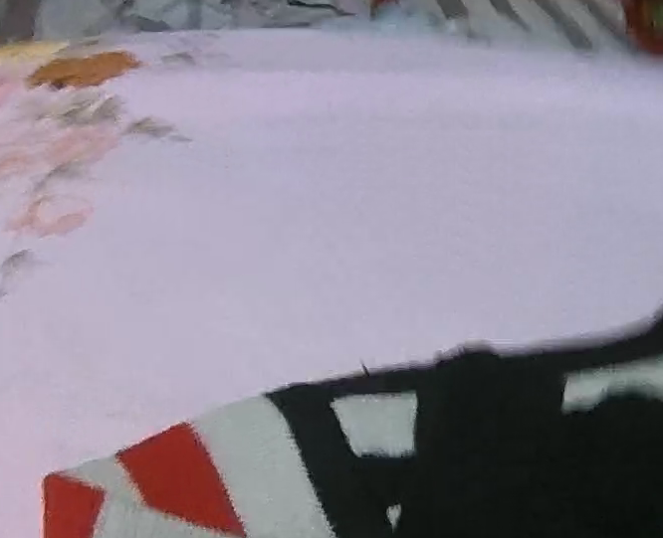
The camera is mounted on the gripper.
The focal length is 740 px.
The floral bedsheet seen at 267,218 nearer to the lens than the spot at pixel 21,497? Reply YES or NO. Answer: NO.
